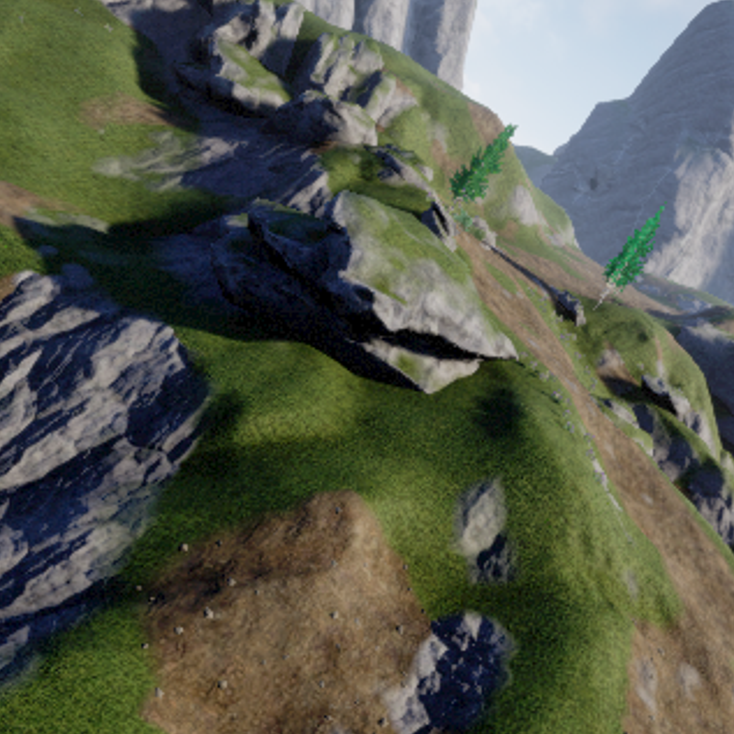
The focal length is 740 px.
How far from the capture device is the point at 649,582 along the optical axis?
106 feet

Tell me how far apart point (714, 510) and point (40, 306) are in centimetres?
4160

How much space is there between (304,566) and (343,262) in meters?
14.1

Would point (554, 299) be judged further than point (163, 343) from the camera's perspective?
Yes

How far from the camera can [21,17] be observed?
57.0 m

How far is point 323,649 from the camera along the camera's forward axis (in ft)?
78.8

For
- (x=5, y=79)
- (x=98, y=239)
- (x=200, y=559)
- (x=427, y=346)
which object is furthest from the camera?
(x=5, y=79)

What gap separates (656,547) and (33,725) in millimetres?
27000

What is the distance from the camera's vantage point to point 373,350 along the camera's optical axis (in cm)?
3666

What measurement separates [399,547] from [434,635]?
147 inches

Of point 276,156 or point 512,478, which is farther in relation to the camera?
point 276,156

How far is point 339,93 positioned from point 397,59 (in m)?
13.5

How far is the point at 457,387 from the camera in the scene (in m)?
37.5

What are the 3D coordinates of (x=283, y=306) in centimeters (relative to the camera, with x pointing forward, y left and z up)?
(3731, 398, 314)

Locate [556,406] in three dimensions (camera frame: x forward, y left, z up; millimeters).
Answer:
(38471, -10101, -1958)

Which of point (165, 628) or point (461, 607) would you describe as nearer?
point (165, 628)

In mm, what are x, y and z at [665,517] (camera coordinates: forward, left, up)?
(38939, -16022, -7900)

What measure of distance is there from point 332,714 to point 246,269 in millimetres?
22639

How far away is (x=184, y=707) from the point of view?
20917 mm

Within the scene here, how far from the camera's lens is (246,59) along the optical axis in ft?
206

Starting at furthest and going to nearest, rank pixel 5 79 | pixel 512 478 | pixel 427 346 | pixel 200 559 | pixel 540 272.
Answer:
pixel 540 272 → pixel 5 79 → pixel 427 346 → pixel 512 478 → pixel 200 559

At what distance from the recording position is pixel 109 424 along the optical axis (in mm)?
31142

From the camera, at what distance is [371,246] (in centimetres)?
3491
